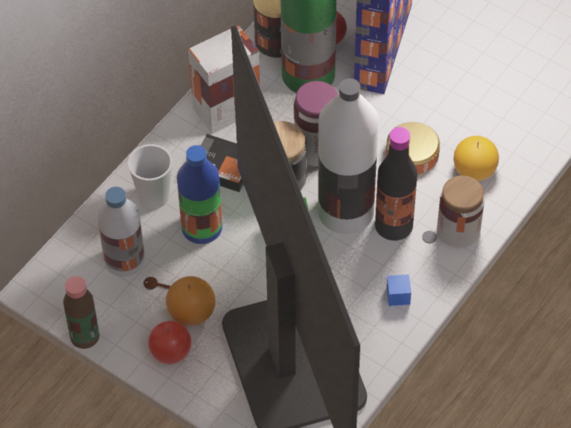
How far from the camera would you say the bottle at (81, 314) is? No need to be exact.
About 2.8 m.
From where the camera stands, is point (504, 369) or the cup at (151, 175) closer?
The cup at (151, 175) is nearer.
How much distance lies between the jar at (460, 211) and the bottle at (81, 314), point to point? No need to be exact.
Best guess: 0.6 m.
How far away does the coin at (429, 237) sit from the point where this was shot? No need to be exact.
That's 2.9 m.
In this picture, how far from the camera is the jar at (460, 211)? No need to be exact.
Around 2.9 m.
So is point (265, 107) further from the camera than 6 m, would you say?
no
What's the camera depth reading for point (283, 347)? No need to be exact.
Looks like 2.7 m.
